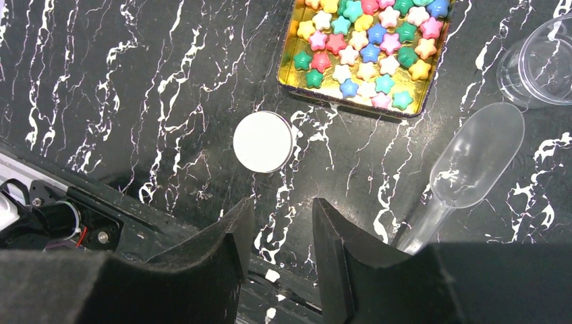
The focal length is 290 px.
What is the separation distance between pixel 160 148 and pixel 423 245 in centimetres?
39.6

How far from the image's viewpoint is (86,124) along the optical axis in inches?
19.02

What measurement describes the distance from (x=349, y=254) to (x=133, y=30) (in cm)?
50.7

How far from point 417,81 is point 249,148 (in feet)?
0.747

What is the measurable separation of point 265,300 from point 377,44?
0.378 metres

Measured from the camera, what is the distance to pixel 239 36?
0.407 meters

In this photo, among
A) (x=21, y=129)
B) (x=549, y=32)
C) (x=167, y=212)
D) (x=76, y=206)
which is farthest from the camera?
(x=21, y=129)

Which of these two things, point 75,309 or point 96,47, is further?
point 96,47

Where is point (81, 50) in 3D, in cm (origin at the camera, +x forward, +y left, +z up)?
(47.6, 33.7, 18.7)

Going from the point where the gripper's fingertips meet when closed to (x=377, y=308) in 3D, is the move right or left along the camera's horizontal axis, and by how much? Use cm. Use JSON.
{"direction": "right", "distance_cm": 1.9}

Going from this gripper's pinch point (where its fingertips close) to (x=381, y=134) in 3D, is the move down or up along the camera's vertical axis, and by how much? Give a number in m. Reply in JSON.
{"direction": "up", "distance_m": 0.057}

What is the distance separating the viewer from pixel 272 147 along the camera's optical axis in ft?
1.292

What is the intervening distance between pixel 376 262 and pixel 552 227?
38.9 cm

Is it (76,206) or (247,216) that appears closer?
(247,216)

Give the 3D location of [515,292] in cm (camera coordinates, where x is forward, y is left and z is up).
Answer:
(3.1, -2.4, -1.4)

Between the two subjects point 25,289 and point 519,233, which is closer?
point 25,289

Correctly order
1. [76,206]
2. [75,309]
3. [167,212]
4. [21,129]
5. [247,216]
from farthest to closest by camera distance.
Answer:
[21,129] → [76,206] → [167,212] → [247,216] → [75,309]

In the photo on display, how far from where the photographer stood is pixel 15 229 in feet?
1.252

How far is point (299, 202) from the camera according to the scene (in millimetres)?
401

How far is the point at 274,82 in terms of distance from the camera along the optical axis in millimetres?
399

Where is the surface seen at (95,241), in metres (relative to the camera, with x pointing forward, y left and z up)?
(0.486, 0.321, -0.128)

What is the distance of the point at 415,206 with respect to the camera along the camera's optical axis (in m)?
0.364

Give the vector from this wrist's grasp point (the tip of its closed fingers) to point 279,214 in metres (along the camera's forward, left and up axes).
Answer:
(0.260, 0.008, -0.051)

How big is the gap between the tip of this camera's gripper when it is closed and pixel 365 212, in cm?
25.7

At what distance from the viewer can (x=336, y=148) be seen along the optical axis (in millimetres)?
384

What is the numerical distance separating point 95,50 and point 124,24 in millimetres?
68

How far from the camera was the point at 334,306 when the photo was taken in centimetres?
8.6
